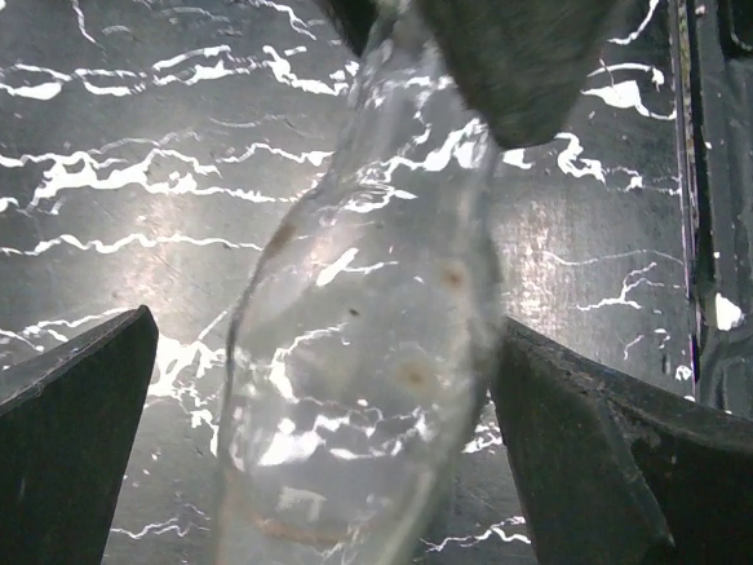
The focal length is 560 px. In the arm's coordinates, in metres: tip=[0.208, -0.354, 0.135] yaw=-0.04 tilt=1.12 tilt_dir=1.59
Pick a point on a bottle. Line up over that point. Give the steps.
Bottle: at (367, 329)
Going straight down, the gripper lands at: (315, 326)
Gap right in the image ≈ 0.015 m
Gap up in the image ≈ -0.007 m
Image right, in the arm's axes = (cos(yaw), sin(yaw)) = (cos(-0.04), sin(-0.04)) = (0.999, -0.040)
Image up, in the arm's axes = (-sin(yaw), cos(yaw)) = (0.040, 0.999)
Move = gap right × image right + gap up × image up = 0.015 × (0.999, -0.040) + (-0.007) × (0.040, 0.999) = (0.015, -0.008) m
New position = tip + move = (0.208, -0.354) + (0.015, -0.008) = (0.223, -0.362) m
Distance to move = √(0.015² + (-0.008)²) = 0.017 m
Already lined up (within 0.02 m)? 0.017 < 0.02, so yes
